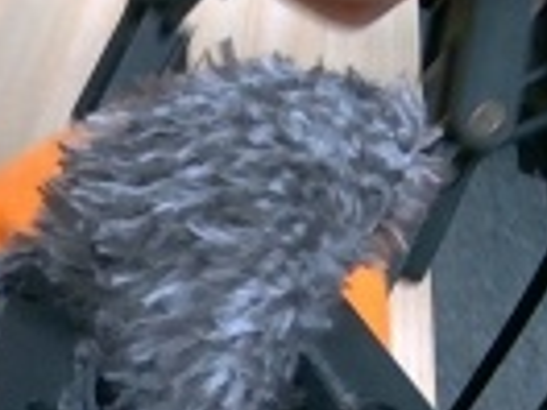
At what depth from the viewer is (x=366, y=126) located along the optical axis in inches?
4.19

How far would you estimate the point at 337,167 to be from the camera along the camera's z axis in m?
0.10

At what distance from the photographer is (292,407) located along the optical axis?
0.09m

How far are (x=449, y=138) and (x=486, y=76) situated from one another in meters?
0.01

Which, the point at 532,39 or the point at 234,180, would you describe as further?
the point at 532,39

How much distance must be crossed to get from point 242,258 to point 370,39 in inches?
12.97

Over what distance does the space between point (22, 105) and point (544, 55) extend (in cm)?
19.3

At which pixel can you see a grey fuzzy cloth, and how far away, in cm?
(209, 250), 9.1 cm

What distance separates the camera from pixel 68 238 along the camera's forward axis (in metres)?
0.10

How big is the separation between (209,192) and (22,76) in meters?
0.25

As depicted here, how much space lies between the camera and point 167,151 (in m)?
0.10

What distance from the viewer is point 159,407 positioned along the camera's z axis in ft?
0.27

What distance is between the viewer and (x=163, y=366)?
0.279 ft

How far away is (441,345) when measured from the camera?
48.53 inches

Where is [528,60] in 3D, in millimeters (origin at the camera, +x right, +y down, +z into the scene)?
(43, -25, 173)

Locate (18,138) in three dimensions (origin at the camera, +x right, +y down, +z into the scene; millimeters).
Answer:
(-87, -23, 301)
